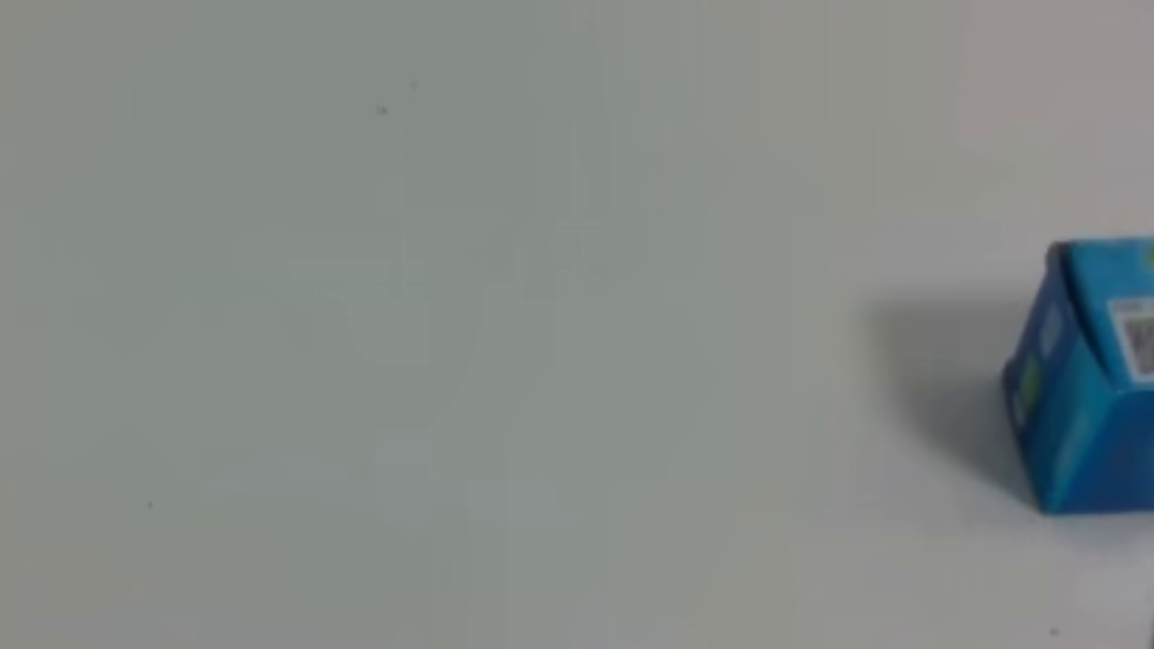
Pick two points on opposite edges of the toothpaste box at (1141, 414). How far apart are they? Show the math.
True size ~ 6.4 cm
Endpoints: (1135, 241), (1145, 510)
Apparent size = sqrt((1145 - 1135)**2 + (510 - 241)**2) = 269 px
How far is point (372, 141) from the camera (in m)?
0.491
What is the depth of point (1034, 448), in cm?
40.6
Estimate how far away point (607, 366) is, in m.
0.437
